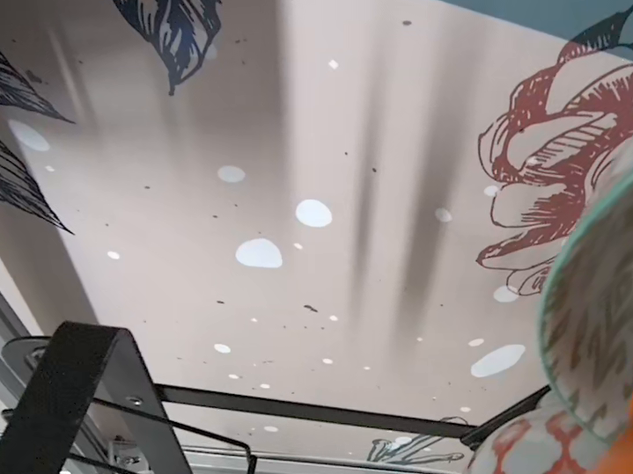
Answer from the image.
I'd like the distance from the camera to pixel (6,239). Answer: 489 millimeters, roughly.
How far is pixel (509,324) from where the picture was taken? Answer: 434 millimeters, roughly.
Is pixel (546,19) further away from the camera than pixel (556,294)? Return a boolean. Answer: true
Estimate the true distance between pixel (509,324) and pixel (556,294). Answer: About 342 millimeters, straight-line.
